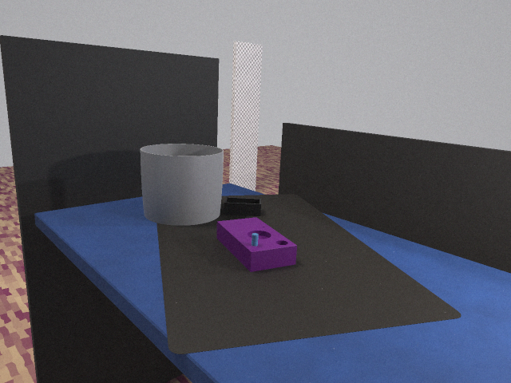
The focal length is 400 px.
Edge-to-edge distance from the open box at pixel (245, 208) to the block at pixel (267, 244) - 0.110m
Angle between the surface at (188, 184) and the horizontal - 89°
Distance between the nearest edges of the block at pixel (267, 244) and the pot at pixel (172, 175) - 0.084m
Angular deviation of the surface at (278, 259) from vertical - 0°
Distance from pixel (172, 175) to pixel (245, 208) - 0.192m
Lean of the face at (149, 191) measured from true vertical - 2°
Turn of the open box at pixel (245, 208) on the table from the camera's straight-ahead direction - 90°
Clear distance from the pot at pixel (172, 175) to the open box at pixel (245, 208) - 0.007m
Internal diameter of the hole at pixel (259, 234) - 0.041m
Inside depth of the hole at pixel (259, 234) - 0.009m
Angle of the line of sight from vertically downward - 76°
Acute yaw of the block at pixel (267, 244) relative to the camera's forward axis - 26°
